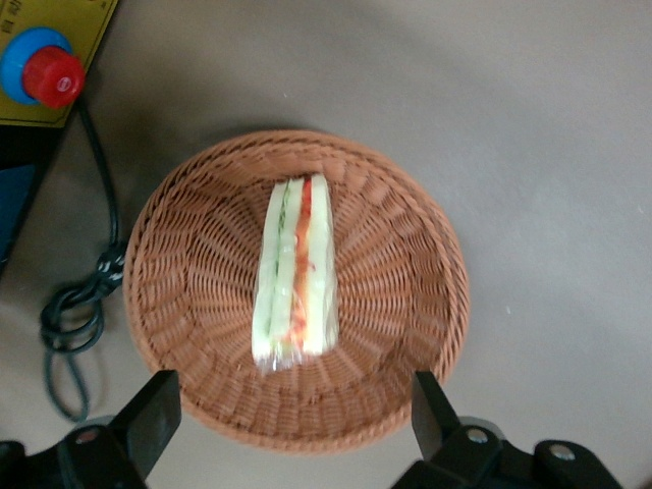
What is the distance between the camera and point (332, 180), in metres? 0.337 meters
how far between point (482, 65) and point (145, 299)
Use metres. 0.348 meters
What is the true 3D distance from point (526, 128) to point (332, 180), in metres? 0.168 meters
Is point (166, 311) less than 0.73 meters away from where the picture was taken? Yes
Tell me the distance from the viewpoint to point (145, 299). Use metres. 0.348 meters
